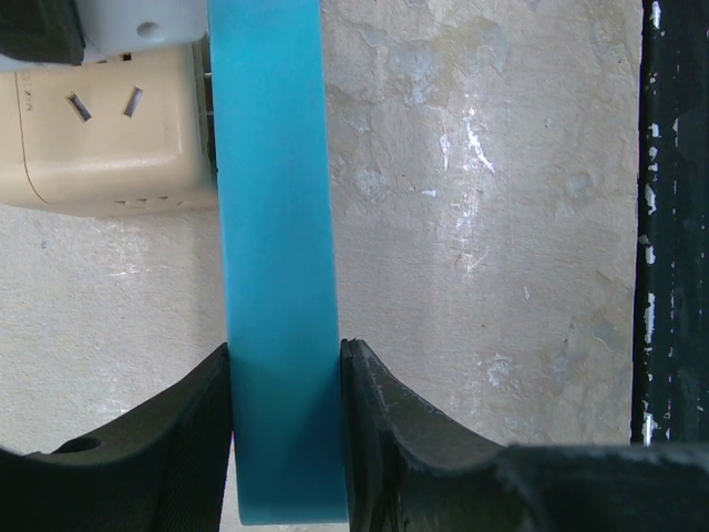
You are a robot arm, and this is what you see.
Q: closest to cam between the spot at pixel 100,109 and the spot at pixel 577,226? Format: JSON
A: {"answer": "spot at pixel 100,109"}
Q: The spot at pixel 122,265 is how far from the camera in cm? Round it. Format: JSON
A: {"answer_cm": 17}
Q: Find the depth of the spot at pixel 290,279. (in cm) Round it. Format: JSON
A: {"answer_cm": 13}
Q: Distance from camera to the spot at pixel 247,91: does it exceed 20 cm? Format: JSON
A: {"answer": false}
